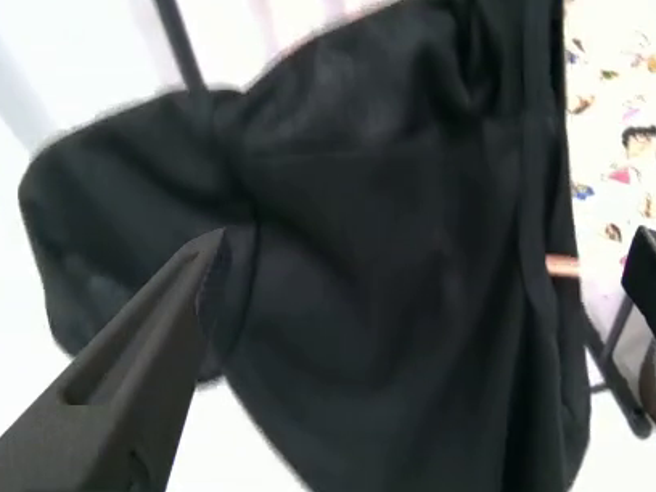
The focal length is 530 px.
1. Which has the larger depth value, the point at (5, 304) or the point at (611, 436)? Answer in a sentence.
Checking the point at (5, 304) against the point at (611, 436), the farther from the camera turns out to be the point at (5, 304).
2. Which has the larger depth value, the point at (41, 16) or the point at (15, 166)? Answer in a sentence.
Checking the point at (41, 16) against the point at (15, 166), the farther from the camera turns out to be the point at (15, 166).
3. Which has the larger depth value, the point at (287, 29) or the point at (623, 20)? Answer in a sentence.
Checking the point at (287, 29) against the point at (623, 20), the farther from the camera turns out to be the point at (287, 29).
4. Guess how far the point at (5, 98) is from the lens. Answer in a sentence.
The scene depth at the point at (5, 98) is 117.3 cm.
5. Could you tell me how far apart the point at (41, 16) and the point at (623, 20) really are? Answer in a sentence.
The distance separating the point at (41, 16) and the point at (623, 20) is roughly 101.3 cm.
